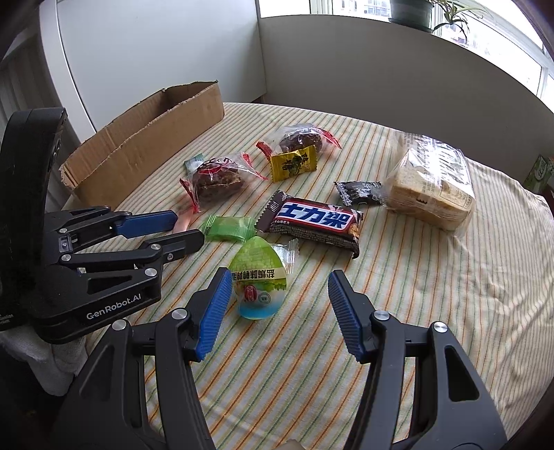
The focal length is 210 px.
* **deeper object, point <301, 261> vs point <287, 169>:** point <287, 169>
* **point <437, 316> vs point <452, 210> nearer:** point <437, 316>
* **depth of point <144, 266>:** 11 cm
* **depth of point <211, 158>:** 24 cm
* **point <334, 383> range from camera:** 9 cm
